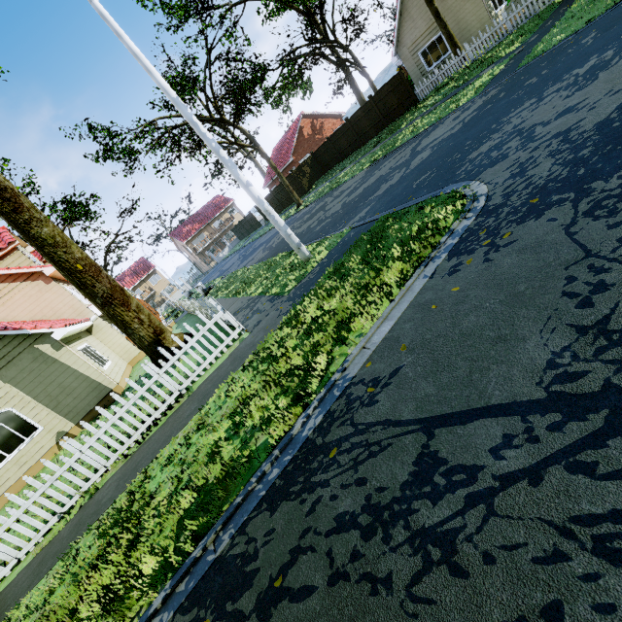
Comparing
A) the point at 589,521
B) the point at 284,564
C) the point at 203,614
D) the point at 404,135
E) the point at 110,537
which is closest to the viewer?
the point at 589,521

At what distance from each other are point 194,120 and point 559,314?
26.9 feet

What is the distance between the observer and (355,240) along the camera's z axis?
7.39 metres

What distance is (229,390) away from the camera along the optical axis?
550 cm

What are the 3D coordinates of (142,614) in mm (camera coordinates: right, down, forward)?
(-1589, 2863, 2932)

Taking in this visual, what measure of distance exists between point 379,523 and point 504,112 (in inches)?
344

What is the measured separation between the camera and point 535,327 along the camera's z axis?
2.38 meters

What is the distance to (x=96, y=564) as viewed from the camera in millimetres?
3951

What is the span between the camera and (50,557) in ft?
16.8

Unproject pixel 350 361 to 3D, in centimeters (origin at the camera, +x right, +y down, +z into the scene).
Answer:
(47, 60, 370)

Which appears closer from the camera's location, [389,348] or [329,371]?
[389,348]

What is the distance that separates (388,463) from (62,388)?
46.8 ft

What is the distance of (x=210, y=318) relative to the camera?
39.1ft

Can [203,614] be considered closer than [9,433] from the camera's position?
Yes

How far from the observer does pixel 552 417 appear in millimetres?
1849

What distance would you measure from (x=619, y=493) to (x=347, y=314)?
11.1 ft

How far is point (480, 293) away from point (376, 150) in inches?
690

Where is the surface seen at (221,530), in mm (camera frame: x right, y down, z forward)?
(-886, 2161, 3066)

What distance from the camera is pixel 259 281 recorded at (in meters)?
11.5

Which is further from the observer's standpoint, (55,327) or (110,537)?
(55,327)

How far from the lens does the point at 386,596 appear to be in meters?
1.74

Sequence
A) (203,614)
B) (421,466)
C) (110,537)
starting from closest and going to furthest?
1. (421,466)
2. (203,614)
3. (110,537)

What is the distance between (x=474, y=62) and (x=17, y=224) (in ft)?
70.0
